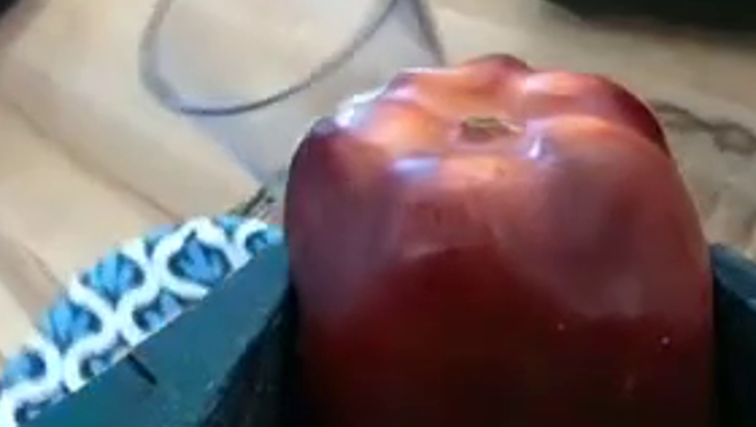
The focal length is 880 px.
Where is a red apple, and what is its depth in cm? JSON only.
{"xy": [506, 336], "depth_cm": 7.8}
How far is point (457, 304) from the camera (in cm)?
7.8
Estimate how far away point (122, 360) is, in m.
0.075
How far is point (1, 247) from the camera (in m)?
0.473
